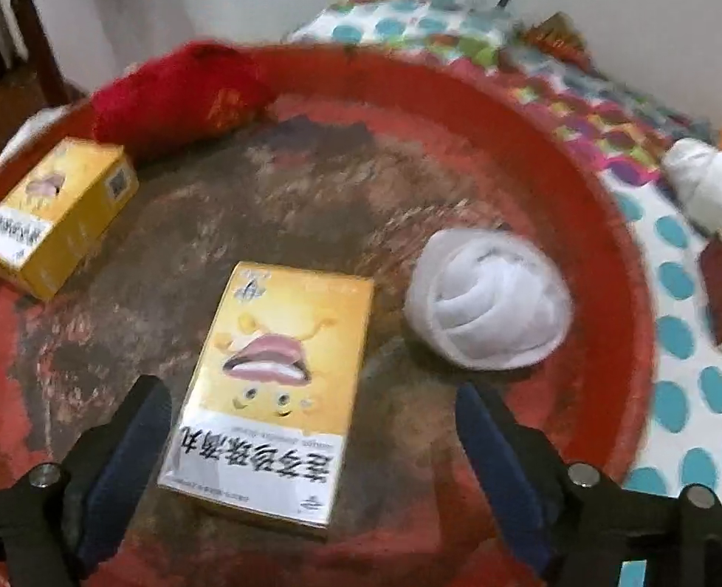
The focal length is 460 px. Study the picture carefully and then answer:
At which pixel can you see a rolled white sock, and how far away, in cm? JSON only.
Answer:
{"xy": [488, 308], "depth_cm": 14.4}

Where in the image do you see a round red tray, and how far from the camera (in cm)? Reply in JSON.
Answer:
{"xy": [545, 180], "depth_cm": 21.4}

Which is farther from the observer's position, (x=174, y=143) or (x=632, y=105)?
(x=632, y=105)

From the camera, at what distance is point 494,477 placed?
3.52 inches

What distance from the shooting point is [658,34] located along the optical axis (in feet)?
0.924

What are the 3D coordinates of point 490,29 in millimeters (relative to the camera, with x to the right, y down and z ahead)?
(114, -215, 322)

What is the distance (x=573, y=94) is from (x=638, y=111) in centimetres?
6.3

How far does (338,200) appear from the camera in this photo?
0.226 m

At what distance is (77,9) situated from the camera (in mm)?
905

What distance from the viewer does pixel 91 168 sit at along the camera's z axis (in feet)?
0.640

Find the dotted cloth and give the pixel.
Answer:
(706,471)

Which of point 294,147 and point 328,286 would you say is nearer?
point 328,286

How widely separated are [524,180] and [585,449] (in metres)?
0.147

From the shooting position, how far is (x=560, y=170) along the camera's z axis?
0.665ft

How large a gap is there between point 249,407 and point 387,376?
59mm

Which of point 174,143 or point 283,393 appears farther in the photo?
point 174,143

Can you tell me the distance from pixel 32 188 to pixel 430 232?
0.206 metres

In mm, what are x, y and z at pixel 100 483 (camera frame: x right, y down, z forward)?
(-46, 36, 68)

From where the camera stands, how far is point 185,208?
221 mm

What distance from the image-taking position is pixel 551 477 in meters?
0.077
